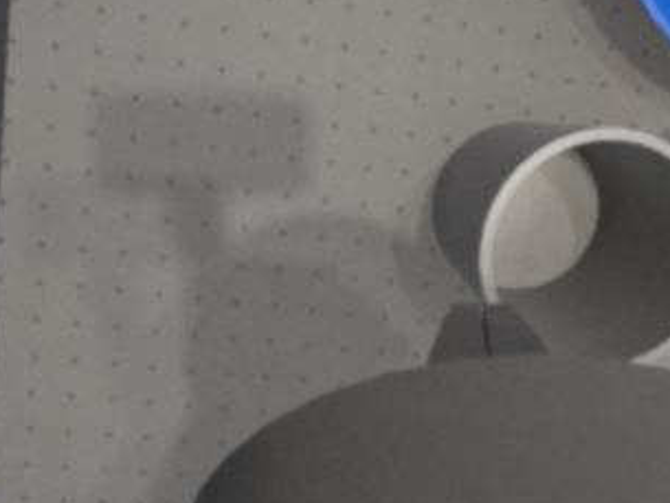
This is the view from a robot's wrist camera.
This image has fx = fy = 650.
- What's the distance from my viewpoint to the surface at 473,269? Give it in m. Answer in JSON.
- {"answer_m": 0.187}
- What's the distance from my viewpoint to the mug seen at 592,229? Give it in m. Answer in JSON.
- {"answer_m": 0.257}
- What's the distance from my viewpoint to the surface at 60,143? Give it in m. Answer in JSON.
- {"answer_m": 0.252}
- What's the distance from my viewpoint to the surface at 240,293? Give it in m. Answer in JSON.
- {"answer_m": 0.265}
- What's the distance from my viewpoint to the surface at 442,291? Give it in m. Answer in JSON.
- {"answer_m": 0.266}
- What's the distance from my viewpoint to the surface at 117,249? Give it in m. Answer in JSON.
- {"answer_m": 0.261}
